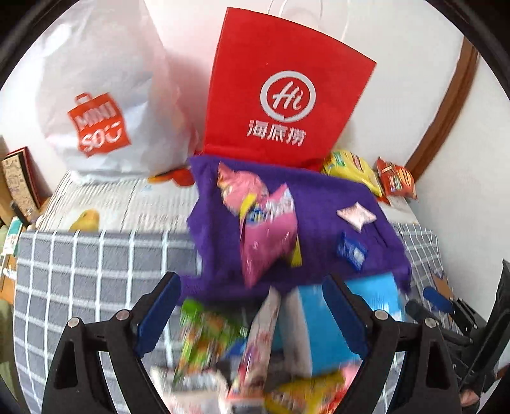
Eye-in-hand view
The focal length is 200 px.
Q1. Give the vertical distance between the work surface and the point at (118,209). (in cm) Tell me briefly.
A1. The point at (118,209) is 0.0 cm above the work surface.

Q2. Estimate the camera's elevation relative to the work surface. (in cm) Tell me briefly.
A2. The lens's height over the work surface is 21.0 cm.

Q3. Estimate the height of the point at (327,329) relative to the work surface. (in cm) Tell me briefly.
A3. The point at (327,329) is 5.2 cm above the work surface.

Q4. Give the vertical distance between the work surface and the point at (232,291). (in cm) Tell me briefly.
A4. The point at (232,291) is 3.4 cm above the work surface.

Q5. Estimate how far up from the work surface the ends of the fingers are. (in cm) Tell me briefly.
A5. To bring its tips level with the work surface, the hand must descend 9.0 cm.

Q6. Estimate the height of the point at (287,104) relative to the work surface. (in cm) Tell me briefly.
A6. Measured up from the work surface, the point at (287,104) is at 14.2 cm.

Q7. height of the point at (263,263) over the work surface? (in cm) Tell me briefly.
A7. The point at (263,263) is 3.4 cm above the work surface.

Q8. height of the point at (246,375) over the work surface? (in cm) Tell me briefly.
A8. The point at (246,375) is 2.1 cm above the work surface.

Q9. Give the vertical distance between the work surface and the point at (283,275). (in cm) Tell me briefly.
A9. Measured up from the work surface, the point at (283,275) is at 0.0 cm.

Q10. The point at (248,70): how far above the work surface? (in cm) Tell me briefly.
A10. Measured up from the work surface, the point at (248,70) is at 18.1 cm.

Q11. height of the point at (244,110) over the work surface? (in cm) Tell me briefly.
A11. Relative to the work surface, the height of the point at (244,110) is 11.8 cm.

